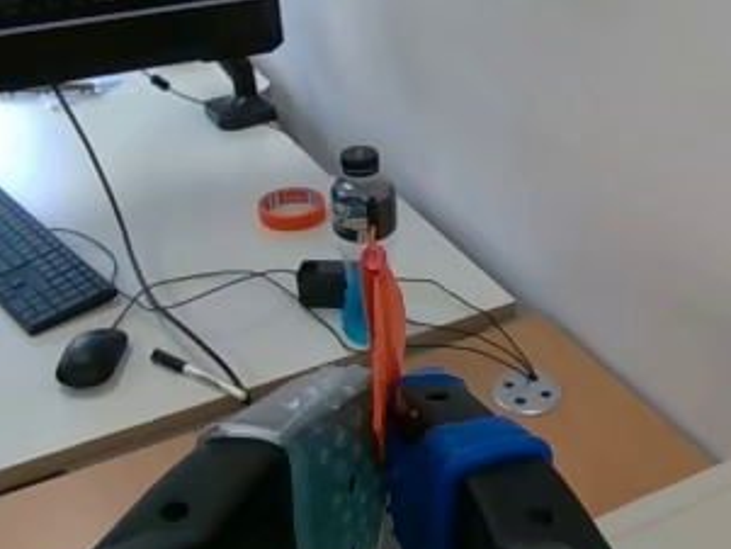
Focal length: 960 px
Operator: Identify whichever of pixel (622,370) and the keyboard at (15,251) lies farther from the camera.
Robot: the keyboard at (15,251)
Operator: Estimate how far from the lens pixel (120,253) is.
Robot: It's about 1.281 metres away.
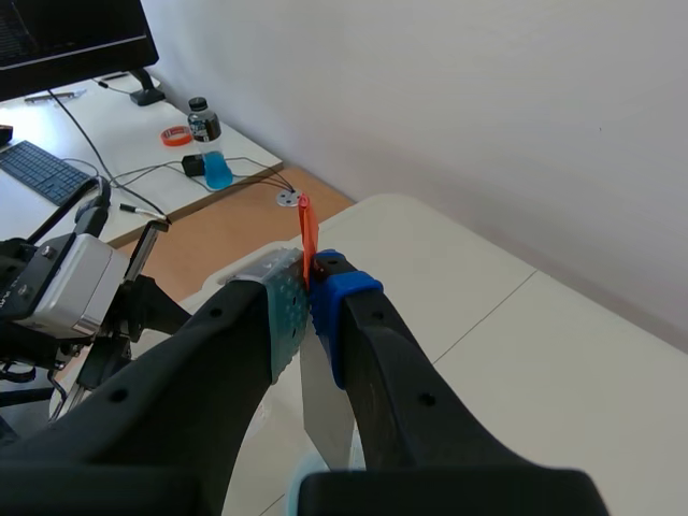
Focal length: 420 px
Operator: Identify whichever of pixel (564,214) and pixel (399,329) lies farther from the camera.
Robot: pixel (564,214)
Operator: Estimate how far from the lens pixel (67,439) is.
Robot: It's about 0.055 metres away.
